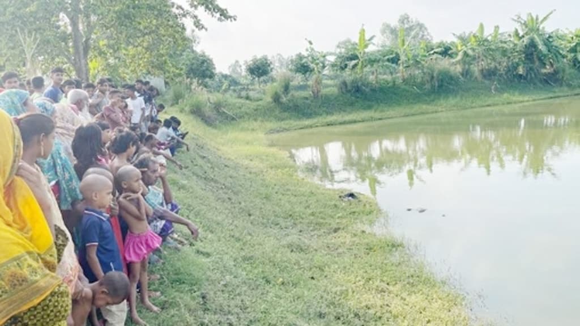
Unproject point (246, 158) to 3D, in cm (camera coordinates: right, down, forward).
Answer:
(-112, -12, 1312)

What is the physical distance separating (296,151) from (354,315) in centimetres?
1058

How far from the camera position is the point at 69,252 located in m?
2.37

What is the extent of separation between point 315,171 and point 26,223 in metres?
10.2

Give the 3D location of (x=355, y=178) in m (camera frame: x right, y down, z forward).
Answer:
(1.41, 0.33, 10.99)

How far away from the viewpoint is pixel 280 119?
21188 mm

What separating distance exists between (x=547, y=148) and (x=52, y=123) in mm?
12757

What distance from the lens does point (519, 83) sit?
2519 centimetres

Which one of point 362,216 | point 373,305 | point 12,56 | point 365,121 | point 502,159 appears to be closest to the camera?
point 373,305

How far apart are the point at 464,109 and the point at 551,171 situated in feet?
41.6

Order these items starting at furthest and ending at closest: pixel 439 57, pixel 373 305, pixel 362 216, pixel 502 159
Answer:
pixel 439 57, pixel 502 159, pixel 362 216, pixel 373 305

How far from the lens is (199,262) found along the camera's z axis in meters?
4.63

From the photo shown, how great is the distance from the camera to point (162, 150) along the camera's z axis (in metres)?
7.24

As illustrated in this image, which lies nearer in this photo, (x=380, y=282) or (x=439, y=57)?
(x=380, y=282)

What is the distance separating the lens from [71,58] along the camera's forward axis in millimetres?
10477

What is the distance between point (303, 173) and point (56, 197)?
8.76m

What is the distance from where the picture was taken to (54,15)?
908cm

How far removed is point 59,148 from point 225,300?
5.92 ft

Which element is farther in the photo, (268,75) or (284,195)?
(268,75)

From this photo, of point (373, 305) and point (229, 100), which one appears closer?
point (373, 305)

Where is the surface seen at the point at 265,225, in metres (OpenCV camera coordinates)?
(-0.35, 0.90, 7.39)

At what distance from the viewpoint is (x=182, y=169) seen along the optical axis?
8609mm

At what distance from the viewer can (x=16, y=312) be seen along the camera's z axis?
180 cm
